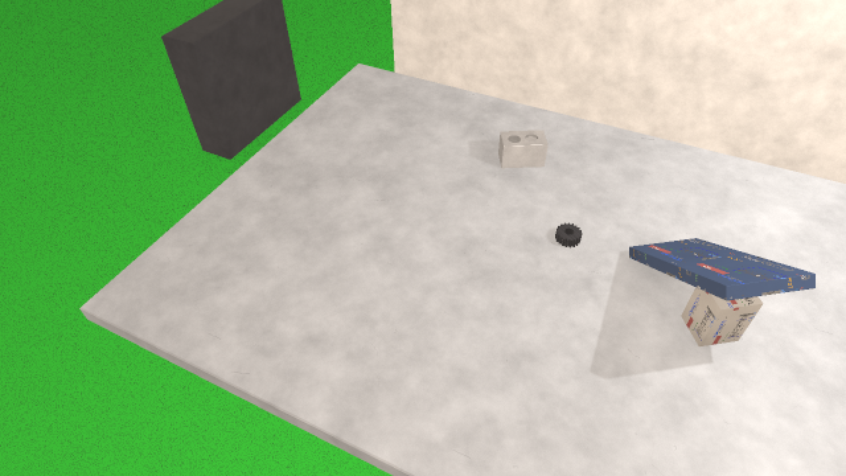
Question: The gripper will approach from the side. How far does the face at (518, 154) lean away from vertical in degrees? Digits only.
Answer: 0

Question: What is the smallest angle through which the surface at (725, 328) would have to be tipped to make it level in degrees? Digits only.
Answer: 90

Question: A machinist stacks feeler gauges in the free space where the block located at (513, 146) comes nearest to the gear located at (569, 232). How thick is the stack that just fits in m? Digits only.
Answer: 0.160

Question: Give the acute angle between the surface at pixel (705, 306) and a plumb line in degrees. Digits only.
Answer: 0

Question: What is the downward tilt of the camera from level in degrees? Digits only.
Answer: 46

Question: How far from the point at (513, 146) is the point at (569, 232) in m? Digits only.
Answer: 0.189

